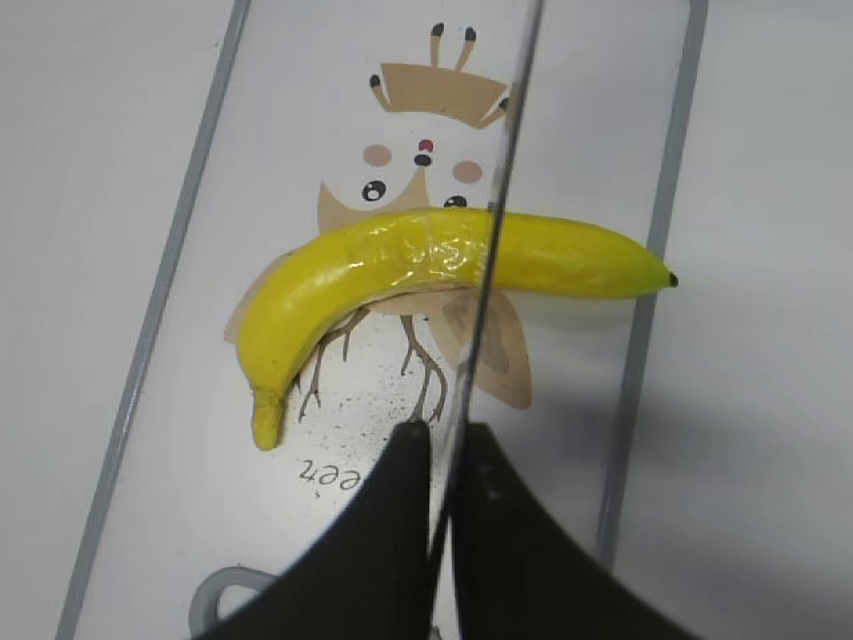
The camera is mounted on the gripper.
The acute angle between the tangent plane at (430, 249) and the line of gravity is 82°.
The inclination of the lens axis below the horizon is 82°.
